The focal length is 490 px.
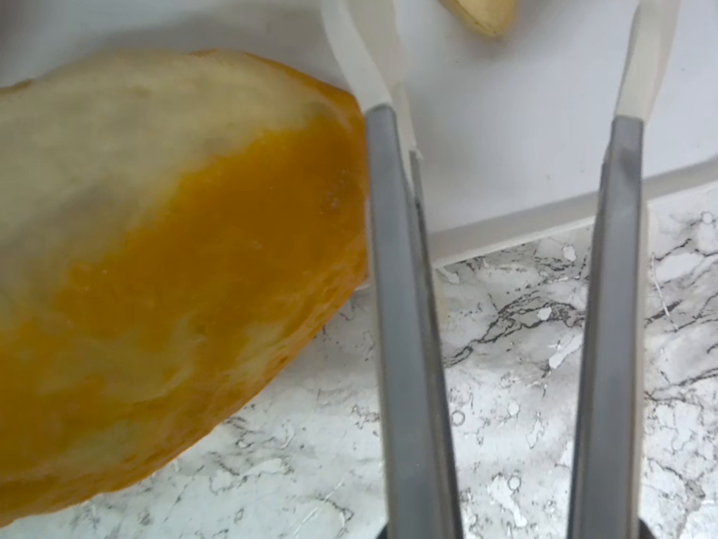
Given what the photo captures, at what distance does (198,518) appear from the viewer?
187mm

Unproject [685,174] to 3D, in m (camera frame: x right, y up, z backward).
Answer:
(0.125, 0.035, -0.164)

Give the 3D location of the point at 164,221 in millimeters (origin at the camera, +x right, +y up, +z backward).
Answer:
(-38, 9, -120)

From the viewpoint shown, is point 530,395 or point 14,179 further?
point 530,395

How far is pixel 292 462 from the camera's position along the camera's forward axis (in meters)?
0.18

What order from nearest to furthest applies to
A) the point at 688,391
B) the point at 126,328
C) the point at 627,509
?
1. the point at 627,509
2. the point at 126,328
3. the point at 688,391

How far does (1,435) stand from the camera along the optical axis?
0.411 ft

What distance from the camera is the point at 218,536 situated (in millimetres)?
186

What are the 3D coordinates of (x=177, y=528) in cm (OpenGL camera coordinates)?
(-5.5, -8.0, -18.8)

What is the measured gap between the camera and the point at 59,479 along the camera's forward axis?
0.13 m

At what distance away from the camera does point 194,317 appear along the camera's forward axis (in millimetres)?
124

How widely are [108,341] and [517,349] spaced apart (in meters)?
0.12

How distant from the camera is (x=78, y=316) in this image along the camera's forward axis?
0.386 ft

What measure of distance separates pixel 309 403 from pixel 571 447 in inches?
3.78

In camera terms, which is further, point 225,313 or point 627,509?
point 225,313

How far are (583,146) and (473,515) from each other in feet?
0.44

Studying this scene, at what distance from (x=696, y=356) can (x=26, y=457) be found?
196 millimetres

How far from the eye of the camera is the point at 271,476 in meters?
0.18

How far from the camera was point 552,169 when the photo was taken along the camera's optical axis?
17.3 cm

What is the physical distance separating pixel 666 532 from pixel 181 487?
0.17 metres

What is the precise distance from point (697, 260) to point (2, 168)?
202mm

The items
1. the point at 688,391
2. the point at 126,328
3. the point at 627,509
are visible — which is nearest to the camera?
the point at 627,509

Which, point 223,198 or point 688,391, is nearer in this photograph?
point 223,198
